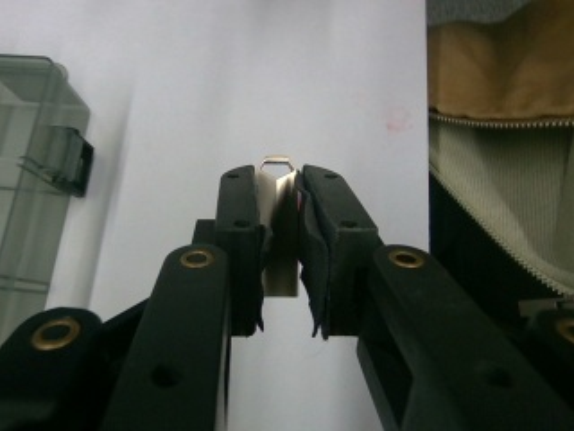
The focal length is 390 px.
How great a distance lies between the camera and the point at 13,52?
0.208 m

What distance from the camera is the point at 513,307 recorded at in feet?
0.688

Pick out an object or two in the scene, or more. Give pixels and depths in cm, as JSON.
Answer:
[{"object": "zipper", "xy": [519, 124], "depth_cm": 21.5}]

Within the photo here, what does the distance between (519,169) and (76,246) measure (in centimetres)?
24.7

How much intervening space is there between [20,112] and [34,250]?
8.8 centimetres

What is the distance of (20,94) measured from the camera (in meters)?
0.188

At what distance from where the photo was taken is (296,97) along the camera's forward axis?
0.204m

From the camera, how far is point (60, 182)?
164 millimetres

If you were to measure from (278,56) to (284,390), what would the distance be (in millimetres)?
166

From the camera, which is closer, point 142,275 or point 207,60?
point 142,275

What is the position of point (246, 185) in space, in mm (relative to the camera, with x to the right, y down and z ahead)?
(-10, -7, 90)

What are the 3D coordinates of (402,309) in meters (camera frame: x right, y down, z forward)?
(0.018, 0.015, 0.064)

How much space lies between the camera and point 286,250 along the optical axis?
0.097 meters

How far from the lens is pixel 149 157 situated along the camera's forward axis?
194mm

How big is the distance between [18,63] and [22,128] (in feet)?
0.145

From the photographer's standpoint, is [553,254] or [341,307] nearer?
[341,307]

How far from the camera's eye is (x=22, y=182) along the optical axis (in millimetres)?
146
